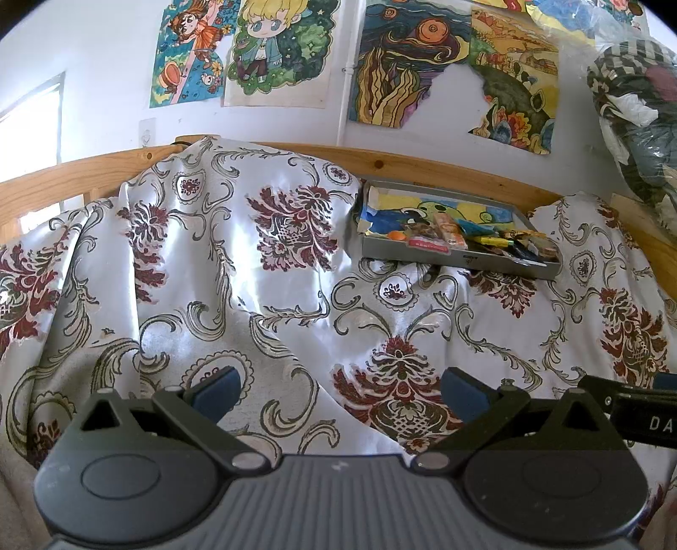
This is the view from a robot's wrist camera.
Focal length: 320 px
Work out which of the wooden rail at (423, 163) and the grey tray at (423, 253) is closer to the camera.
the grey tray
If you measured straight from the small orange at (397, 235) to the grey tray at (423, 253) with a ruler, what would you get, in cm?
4.8 centimeters
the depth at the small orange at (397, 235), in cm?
46.1 centimeters
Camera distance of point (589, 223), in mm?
459 millimeters
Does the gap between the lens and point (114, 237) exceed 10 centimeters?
yes
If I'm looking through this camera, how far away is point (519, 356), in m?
0.367 meters
